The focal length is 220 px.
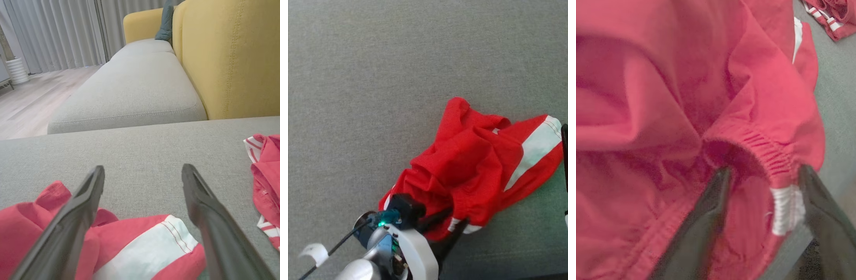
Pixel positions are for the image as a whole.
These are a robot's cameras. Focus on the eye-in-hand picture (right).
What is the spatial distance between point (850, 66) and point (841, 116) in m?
0.107

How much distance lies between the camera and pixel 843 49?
0.303m

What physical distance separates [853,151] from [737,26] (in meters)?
0.199

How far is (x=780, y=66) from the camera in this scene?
12.6 centimetres

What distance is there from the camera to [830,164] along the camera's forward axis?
20.9cm

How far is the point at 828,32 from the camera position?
28.9 cm

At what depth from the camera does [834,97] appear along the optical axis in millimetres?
253

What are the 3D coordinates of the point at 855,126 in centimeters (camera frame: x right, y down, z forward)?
(17.9, -1.8, 25.0)

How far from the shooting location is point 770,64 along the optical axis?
128mm

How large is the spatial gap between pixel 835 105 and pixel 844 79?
58 millimetres

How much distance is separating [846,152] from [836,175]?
0.039 m

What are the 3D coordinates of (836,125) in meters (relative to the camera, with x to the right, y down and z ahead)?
(0.142, -0.018, 0.235)

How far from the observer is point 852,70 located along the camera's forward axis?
293 millimetres

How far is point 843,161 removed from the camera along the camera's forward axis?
0.220 m
